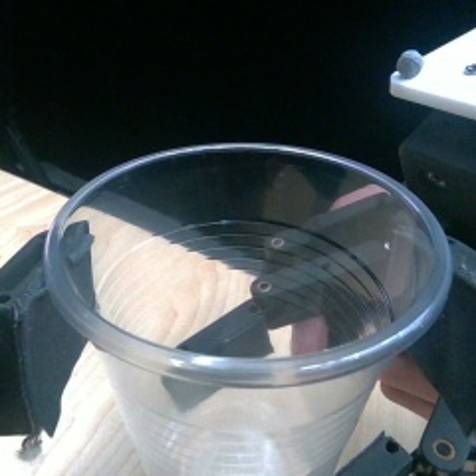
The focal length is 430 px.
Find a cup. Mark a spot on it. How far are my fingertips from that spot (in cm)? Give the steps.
Where the fingertips would meet: at (237, 267), depth ≈ 11.4 cm
Cup: at (248, 258), depth ≈ 14.1 cm
Ahead = object depth - fingertip depth = 14.1 - 11.4 = 2.7 cm
Right of the fingertips ≈ 0.6 cm
Down from the fingertips ≈ -0.1 cm
Straight-line distance = √(ahead² + right² + down²) = √(2.7² + 0.6² + (-0.1)²) = 2.8 cm
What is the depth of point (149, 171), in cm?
11.3
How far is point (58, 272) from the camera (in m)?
0.076
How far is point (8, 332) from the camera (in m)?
0.071
